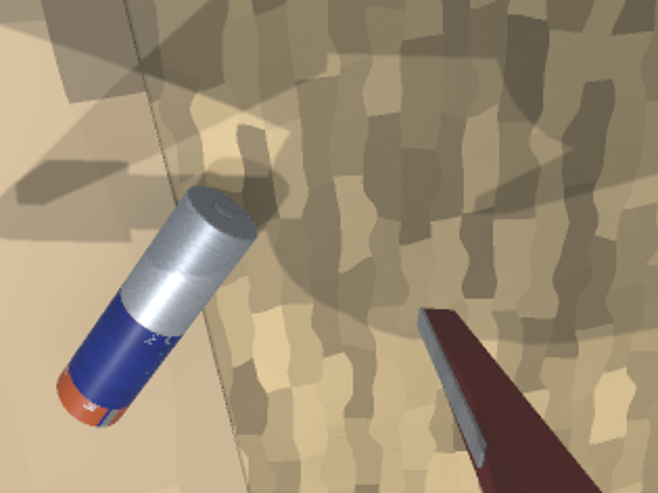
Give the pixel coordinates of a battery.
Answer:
(155, 306)

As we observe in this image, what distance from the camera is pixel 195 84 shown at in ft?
0.522

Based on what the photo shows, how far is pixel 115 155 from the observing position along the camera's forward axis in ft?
0.539

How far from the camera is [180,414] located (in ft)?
0.686

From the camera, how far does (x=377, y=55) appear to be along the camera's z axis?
16.2 centimetres

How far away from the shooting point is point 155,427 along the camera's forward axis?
21.0cm

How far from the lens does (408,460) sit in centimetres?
23.0
